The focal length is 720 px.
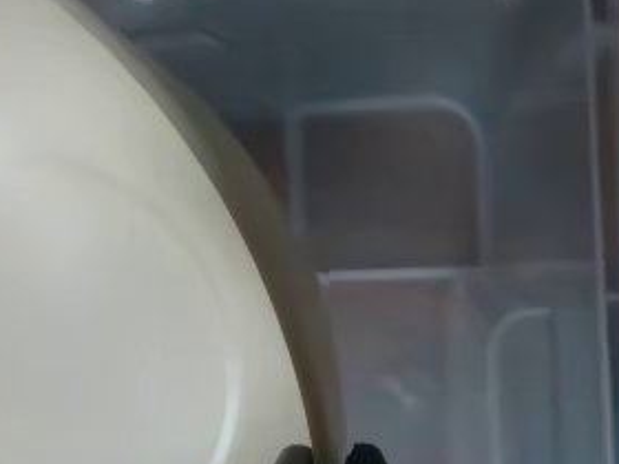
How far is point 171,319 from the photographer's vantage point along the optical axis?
0.14 meters

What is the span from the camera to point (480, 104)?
0.28 metres

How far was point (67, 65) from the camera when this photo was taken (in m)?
0.13

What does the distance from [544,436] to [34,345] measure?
0.667 ft

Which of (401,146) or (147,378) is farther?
(401,146)

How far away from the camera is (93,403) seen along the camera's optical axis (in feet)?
0.47

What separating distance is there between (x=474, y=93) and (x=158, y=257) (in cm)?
17.2

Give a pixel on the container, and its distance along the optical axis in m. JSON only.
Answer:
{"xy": [509, 290], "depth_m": 0.277}

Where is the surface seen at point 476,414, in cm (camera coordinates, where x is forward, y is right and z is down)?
(27.4, 6.4, 7.0)

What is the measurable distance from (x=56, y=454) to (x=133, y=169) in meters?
0.06

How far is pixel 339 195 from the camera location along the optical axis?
0.919 feet

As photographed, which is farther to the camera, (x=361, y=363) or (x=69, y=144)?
(x=361, y=363)

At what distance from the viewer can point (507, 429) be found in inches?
10.78

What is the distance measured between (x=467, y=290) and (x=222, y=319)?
0.16 m

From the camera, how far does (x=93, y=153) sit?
0.13m

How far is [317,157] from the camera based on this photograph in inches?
11.07

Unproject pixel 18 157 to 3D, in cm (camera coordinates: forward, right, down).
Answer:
(13.8, -5.6, -1.4)
